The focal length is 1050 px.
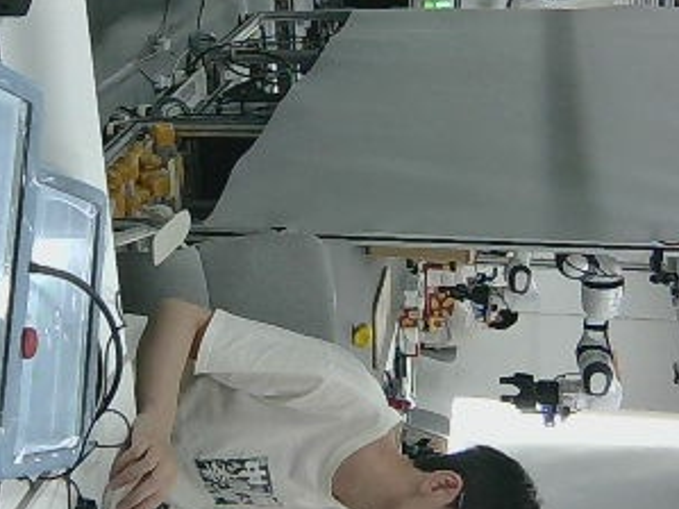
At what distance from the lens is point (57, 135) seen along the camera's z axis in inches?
43.69

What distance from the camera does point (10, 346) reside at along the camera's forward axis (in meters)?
0.838

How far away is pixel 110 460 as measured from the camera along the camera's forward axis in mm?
1261

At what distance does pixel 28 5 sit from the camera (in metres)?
0.986

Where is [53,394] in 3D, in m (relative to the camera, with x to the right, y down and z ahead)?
(-0.262, 0.128, 0.960)

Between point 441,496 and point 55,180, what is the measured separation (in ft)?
2.401

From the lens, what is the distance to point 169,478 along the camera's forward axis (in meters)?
1.254

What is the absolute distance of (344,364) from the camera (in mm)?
1477

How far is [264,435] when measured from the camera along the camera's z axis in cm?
146.1

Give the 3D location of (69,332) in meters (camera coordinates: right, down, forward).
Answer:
(-0.256, 0.074, 0.990)

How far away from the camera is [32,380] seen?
3.010 ft

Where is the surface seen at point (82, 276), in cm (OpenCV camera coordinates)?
(-25.0, 2.1, 101.6)

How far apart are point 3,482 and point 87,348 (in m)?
0.146

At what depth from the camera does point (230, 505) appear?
1507 millimetres
